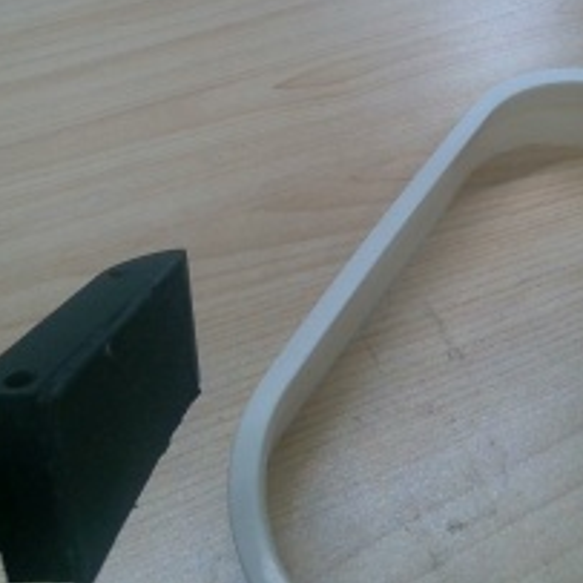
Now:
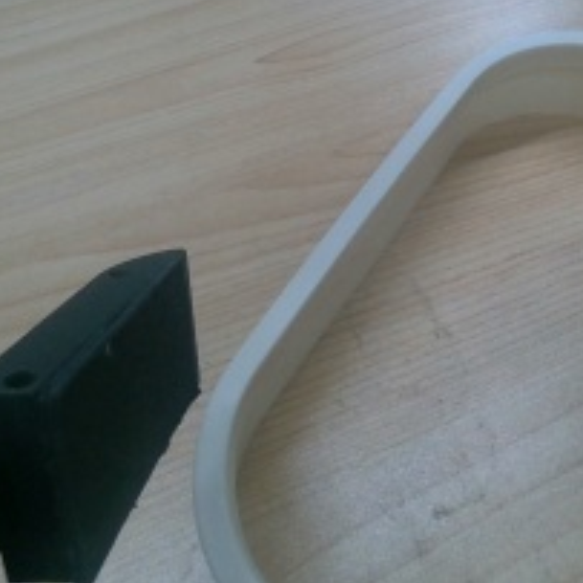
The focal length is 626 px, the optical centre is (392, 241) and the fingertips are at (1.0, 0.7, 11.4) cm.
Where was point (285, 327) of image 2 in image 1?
[313, 346]
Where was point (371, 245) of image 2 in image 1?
[389, 268]
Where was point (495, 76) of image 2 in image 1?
[509, 108]
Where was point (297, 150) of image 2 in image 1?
[315, 174]
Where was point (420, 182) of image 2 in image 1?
[436, 208]
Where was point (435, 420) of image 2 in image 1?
[449, 438]
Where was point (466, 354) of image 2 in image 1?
[478, 375]
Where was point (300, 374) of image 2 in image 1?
[320, 391]
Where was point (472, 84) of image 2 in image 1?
[489, 115]
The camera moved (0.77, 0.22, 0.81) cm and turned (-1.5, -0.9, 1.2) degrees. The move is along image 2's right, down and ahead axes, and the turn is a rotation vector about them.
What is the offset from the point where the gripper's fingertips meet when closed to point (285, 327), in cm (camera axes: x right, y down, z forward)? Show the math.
Match in image 1: (313, 346)
Lens distortion: small
With the camera's turn undone = (313, 346) rotated by (1.5, 0.9, -1.2) degrees = (325, 331)
Shift in x = 325 - 285 = 40 px
Pixels from centre = 325 - 392 = -67 px
Depth = (focal length * move right - pixels from centre * move ahead) / shift = (626 * 0.77 - (-67) * 0.81) / 40 = (482.02 - (-54.27)) / 40 = 536.29 / 40 = 13.4 cm
Right of the camera = (x - centre x) * depth / focal length = (285 - 392) * 13.4 / 626 = -2.3 cm
Down from the camera = (y - centre y) * depth / focal length = (327 - 241) * 13.4 / 626 = 1.8 cm
Offset = (right, down, depth) - fingertips = (-2.3, 1.8, 13.4) - (1.0, 0.7, 11.4) = (-3.3, 1.1, 2.0) cm
Is that point where the fingertips would close? no
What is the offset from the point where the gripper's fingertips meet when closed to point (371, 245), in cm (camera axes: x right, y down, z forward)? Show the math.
Match in image 1: (389, 268)
Lens distortion: small
With the camera's turn undone = (389, 268) rotated by (1.5, 0.9, -1.2) degrees = (399, 252)
Shift in x = 399 - 371 = 28 px
Pixels from centre = 399 - 392 = 7 px
Depth = (focal length * move right - pixels from centre * move ahead) / shift = (626 * 0.77 - 7 * 0.81) / 28 = (482.02 - 5.67) / 28 = 476.35 / 28 = 17.0 cm
Right of the camera = (x - centre x) * depth / focal length = (371 - 392) * 17.0 / 626 = -0.6 cm
Down from the camera = (y - centre y) * depth / focal length = (245 - 241) * 17.0 / 626 = 0.1 cm
Offset = (right, down, depth) - fingertips = (-0.6, 0.1, 17.0) - (1.0, 0.7, 11.4) = (-1.6, -0.6, 5.6) cm
Is that point where the fingertips would close? no
